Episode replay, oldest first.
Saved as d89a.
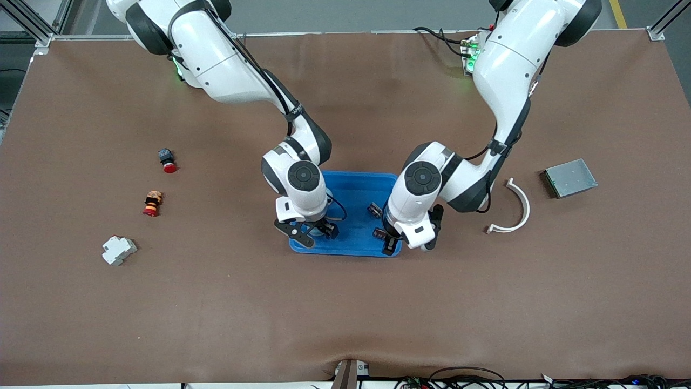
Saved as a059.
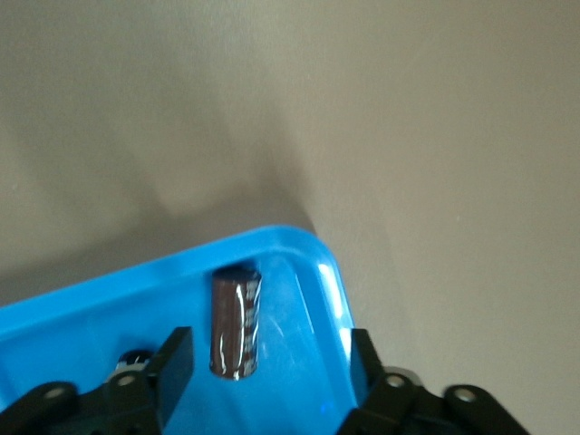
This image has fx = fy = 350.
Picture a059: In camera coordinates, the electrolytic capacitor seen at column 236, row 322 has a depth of 19.8 cm.
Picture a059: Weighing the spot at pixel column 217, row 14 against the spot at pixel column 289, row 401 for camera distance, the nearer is the spot at pixel column 217, row 14.
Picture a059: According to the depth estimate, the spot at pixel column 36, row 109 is 19.3 cm from the camera.
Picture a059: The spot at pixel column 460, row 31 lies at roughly 21.2 cm from the camera.
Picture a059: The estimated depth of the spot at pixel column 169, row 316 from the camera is 22.2 cm.
